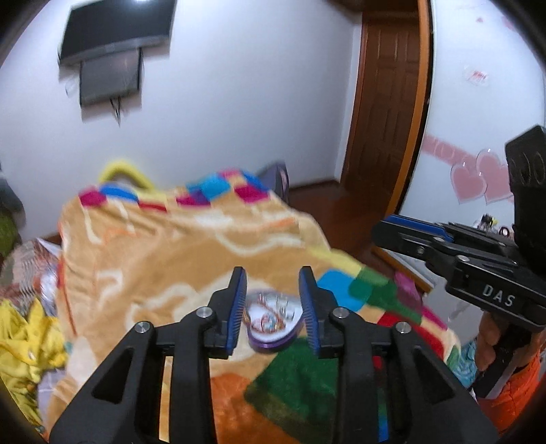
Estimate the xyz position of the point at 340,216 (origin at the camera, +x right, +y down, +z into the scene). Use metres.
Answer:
(0.583, -0.036, 1.773)

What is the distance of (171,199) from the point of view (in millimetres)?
714

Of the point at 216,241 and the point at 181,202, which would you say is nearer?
the point at 216,241

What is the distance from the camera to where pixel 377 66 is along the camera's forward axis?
1.38 m

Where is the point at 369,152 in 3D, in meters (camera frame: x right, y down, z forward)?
(0.934, -0.655, 1.811)

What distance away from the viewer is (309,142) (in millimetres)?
1849

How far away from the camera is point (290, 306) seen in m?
0.30

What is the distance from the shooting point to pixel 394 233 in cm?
12.4

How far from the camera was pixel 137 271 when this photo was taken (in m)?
0.33

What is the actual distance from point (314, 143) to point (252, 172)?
0.69m

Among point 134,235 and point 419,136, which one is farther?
point 419,136

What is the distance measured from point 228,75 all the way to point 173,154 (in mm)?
655

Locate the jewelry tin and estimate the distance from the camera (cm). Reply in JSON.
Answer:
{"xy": [273, 319], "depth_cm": 28.5}

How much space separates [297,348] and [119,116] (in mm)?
1416

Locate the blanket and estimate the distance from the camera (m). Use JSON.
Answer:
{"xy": [171, 260], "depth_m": 0.353}

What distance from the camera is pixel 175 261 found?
1.161 ft

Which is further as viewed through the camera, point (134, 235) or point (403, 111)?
point (403, 111)

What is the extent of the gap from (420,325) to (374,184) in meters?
1.82

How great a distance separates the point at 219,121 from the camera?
1302 mm
